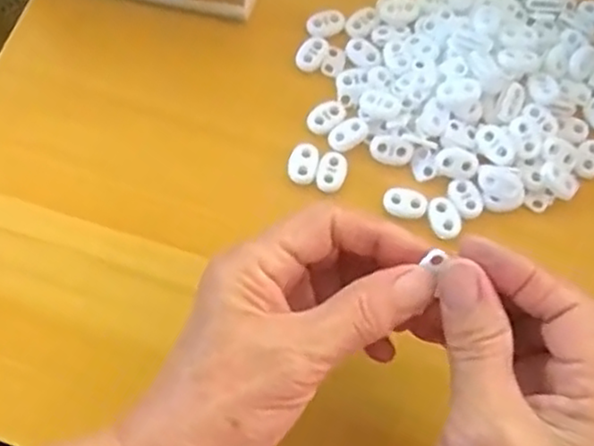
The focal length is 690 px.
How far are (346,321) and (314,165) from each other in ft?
0.435

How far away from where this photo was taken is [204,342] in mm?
252

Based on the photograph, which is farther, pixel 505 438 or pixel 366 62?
pixel 366 62

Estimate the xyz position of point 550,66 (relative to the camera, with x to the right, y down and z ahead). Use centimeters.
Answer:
(13.8, -8.5, 38.3)

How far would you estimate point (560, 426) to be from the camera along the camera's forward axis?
237 mm

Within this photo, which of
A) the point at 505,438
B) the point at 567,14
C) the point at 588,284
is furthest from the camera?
the point at 567,14

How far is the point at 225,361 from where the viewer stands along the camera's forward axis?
247 millimetres

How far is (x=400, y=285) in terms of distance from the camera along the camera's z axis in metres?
0.264

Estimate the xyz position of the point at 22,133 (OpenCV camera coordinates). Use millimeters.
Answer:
(-146, -48, 368)

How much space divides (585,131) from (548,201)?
0.152 ft

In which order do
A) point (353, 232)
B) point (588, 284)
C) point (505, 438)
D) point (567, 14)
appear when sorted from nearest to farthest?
point (505, 438), point (353, 232), point (588, 284), point (567, 14)

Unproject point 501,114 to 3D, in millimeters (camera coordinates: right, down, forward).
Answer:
(109, -58, 372)

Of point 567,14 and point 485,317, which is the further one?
point 567,14

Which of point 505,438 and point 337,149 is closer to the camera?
point 505,438

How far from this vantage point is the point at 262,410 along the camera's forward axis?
242 mm

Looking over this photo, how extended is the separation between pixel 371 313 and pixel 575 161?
0.178 m

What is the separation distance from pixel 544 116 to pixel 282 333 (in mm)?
210

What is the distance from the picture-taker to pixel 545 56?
38.3 centimetres

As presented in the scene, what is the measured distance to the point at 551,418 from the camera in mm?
241

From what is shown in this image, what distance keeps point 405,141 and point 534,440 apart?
182 mm

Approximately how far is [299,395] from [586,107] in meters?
0.242

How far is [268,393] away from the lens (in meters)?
0.242

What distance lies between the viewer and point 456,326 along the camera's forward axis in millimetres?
260
